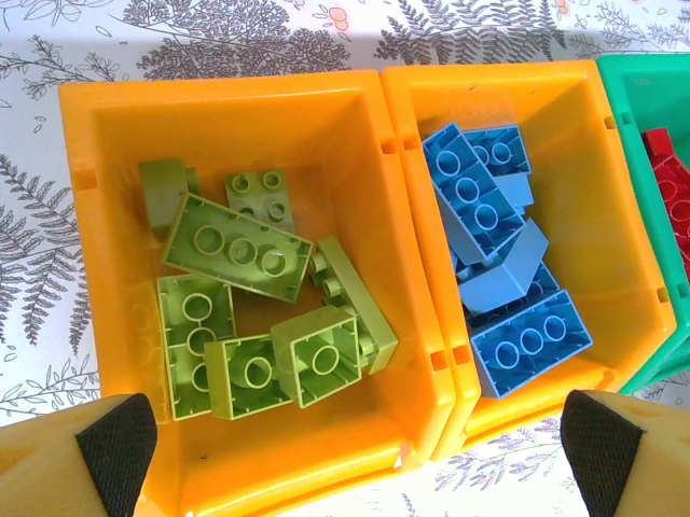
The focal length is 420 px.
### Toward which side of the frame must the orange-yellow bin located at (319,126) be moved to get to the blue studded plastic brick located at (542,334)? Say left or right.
right

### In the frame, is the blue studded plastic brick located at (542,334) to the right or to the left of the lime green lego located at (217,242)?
right

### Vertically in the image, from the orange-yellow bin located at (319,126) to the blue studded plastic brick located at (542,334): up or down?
down

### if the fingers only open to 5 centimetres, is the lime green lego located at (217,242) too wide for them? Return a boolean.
false

